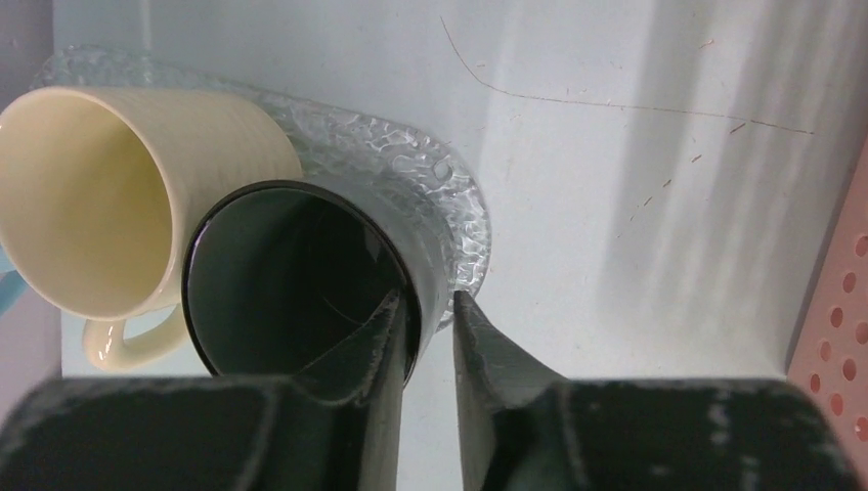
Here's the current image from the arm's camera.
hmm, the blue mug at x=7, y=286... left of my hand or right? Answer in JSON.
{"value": "left"}
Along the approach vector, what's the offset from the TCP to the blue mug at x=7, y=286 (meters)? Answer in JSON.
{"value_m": 0.051}
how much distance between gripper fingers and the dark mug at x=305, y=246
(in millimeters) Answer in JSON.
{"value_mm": 97}
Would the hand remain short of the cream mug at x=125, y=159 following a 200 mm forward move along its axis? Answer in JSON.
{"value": false}
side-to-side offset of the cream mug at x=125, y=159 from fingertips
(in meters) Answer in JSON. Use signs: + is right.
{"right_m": -0.156}
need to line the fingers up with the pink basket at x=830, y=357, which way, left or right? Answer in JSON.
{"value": "right"}
